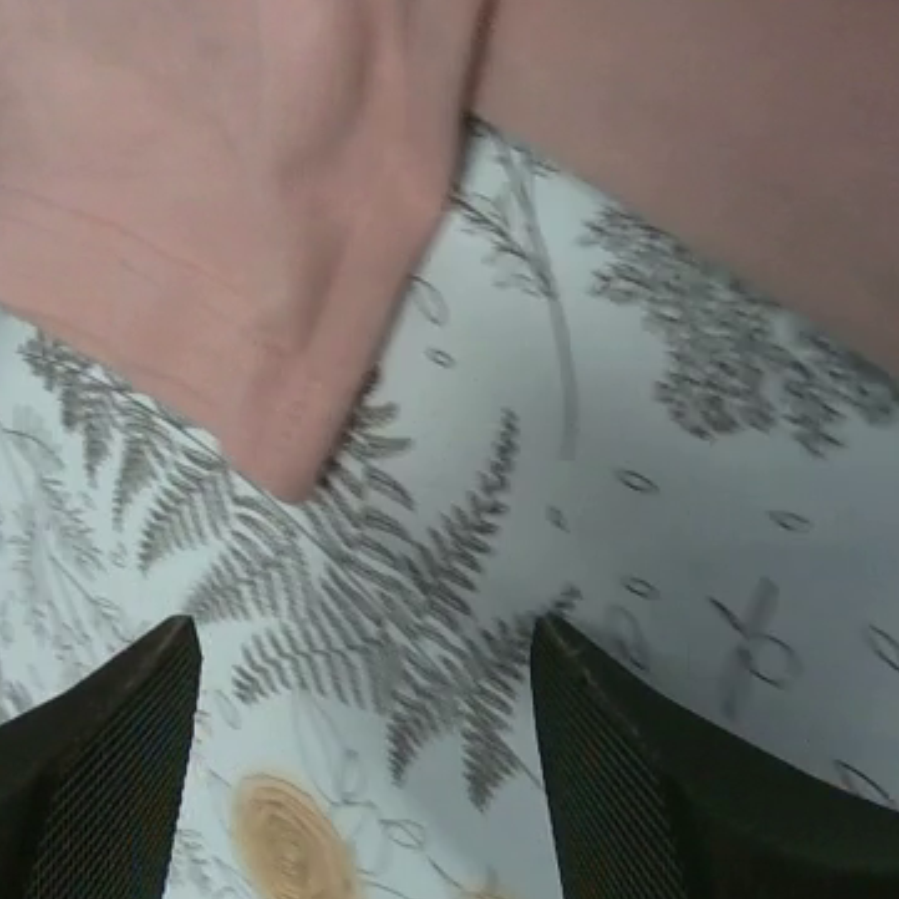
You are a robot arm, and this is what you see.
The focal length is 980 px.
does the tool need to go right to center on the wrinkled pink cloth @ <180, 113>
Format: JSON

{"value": false}

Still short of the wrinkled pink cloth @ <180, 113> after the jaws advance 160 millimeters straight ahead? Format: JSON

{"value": false}

